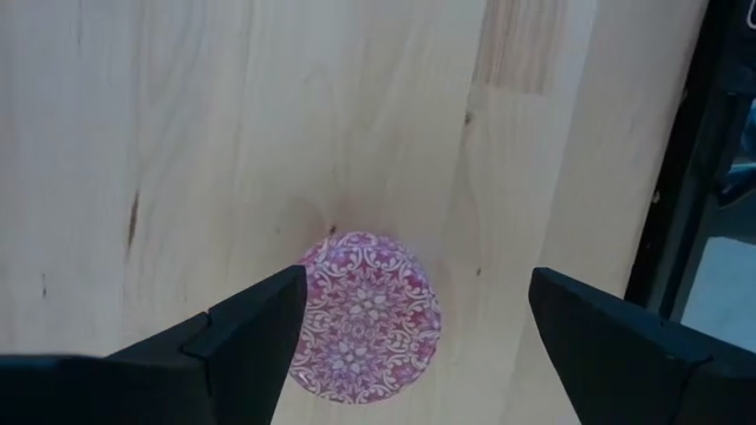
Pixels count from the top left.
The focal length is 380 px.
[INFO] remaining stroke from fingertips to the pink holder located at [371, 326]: 19 mm
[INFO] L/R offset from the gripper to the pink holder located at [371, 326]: Left: 14 mm
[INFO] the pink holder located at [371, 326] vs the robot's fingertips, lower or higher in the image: Lower
